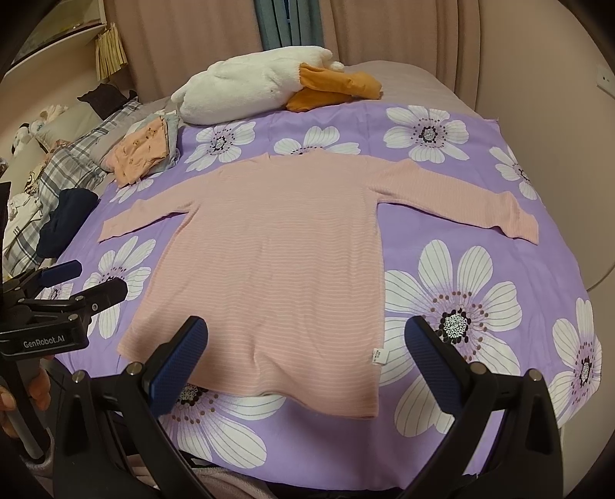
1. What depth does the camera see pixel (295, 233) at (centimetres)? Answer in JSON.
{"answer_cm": 36.2}
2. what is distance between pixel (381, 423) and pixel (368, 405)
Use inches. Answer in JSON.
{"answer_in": 1.2}
